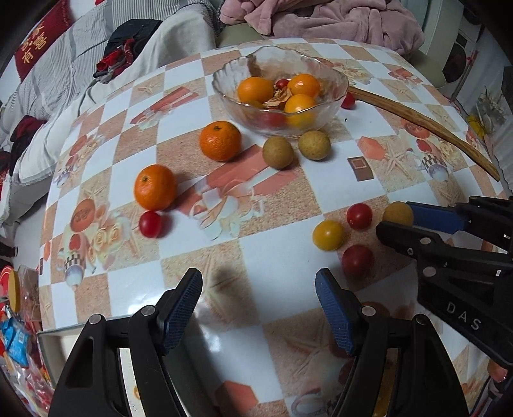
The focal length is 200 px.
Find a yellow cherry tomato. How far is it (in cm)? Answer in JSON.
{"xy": [328, 233], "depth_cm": 12.3}
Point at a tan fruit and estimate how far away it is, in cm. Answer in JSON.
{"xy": [314, 144], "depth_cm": 14.5}
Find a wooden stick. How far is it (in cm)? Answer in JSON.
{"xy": [410, 114], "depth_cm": 17.2}
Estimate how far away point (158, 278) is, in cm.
13.7
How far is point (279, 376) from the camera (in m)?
0.106
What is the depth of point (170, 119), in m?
0.202
